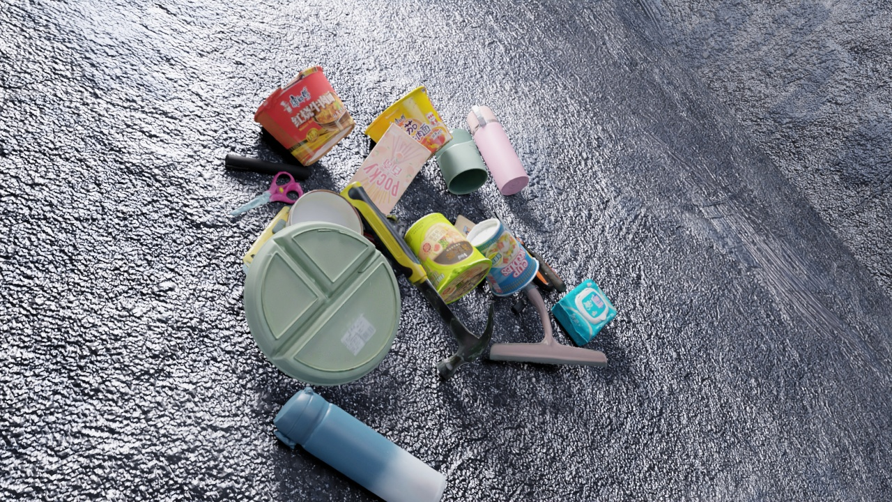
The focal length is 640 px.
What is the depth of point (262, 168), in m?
0.98
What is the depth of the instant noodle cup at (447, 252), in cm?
104.5
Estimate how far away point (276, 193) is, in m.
0.95
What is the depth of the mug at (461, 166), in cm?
124.7
